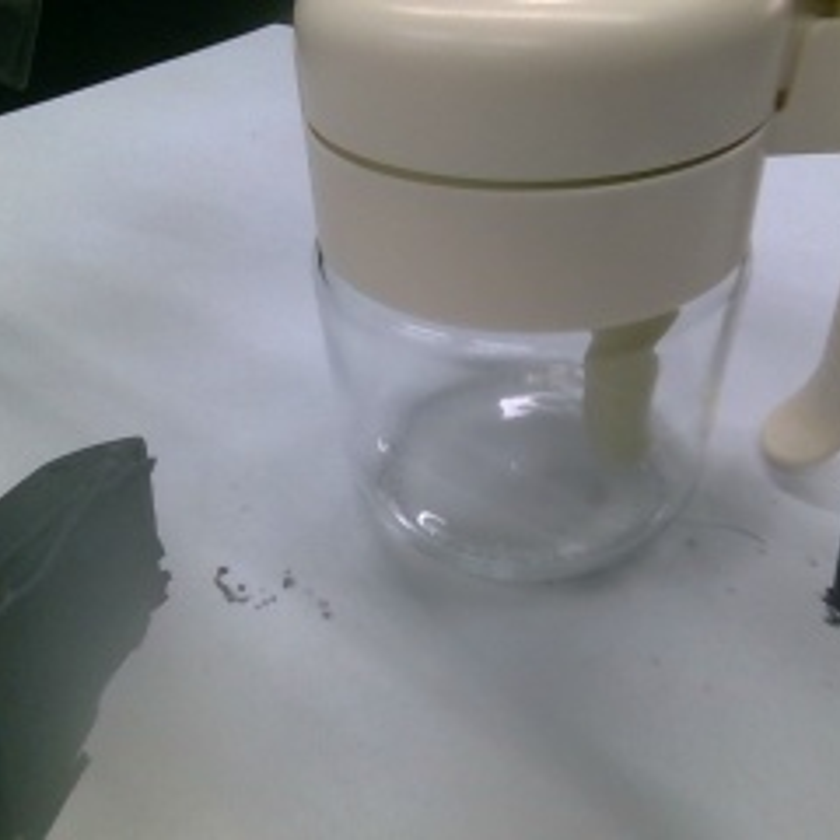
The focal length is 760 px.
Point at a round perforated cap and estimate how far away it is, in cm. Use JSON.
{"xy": [505, 92], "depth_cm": 9.7}
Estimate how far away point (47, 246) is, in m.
0.30
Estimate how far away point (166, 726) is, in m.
0.15
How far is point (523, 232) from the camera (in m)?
0.11
